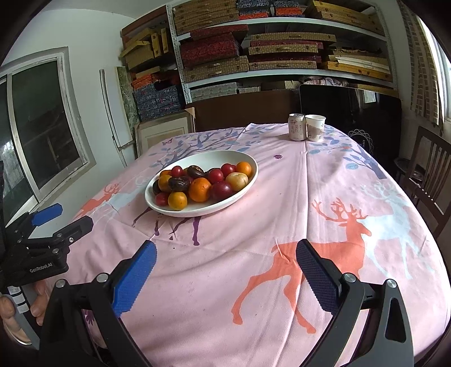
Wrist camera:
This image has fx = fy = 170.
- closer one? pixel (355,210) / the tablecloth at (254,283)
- The tablecloth at (254,283)
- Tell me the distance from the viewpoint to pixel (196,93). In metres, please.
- 1.299 m
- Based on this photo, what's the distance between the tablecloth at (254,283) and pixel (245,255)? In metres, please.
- 0.045 m
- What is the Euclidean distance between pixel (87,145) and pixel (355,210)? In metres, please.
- 1.652 m
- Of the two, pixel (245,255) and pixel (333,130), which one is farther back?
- Pixel (333,130)
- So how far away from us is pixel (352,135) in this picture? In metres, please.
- 1.022 m
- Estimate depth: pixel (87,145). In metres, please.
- 1.055 m
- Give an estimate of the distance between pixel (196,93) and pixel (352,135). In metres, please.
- 1.320 m
